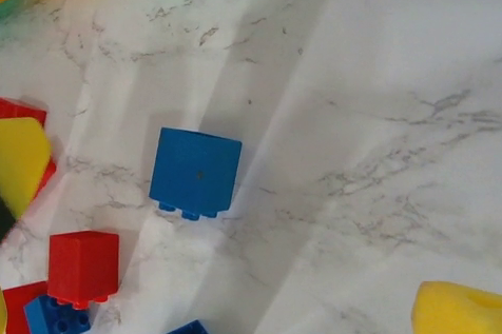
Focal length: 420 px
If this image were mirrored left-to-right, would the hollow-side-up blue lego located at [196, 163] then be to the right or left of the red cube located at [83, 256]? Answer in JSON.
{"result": "left"}
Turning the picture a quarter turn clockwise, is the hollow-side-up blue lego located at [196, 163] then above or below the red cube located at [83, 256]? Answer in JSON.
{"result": "below"}
